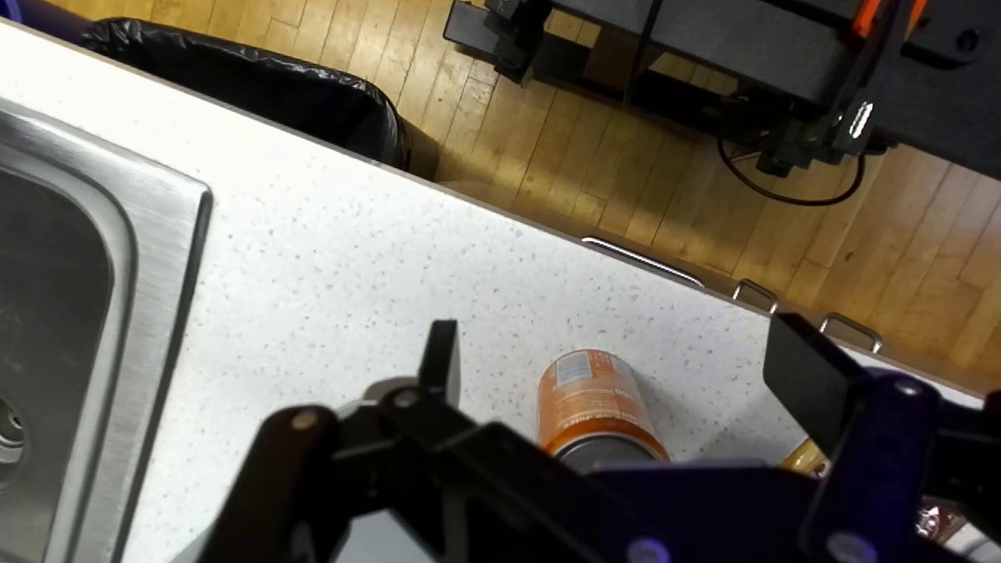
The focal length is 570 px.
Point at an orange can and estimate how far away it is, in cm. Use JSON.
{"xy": [596, 423], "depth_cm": 23.9}
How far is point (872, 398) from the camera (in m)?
0.115
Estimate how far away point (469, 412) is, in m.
0.321
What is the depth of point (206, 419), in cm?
33.3
